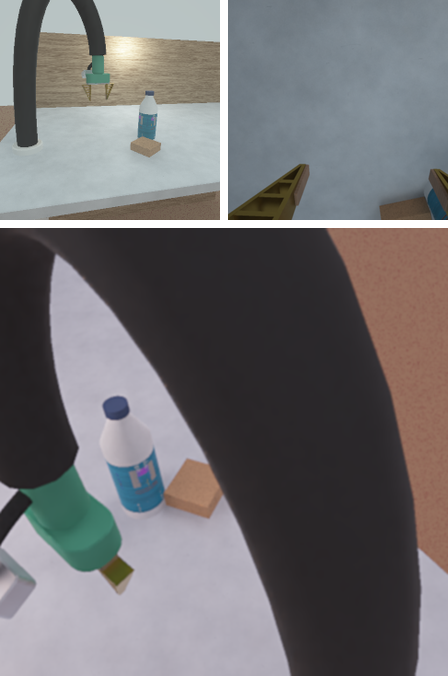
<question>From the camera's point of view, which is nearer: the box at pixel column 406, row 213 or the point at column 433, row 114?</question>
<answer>the point at column 433, row 114</answer>
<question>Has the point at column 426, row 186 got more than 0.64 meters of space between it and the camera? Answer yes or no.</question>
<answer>no</answer>
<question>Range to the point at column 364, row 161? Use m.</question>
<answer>0.256 meters</answer>
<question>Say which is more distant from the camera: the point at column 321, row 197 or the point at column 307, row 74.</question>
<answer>the point at column 321, row 197</answer>
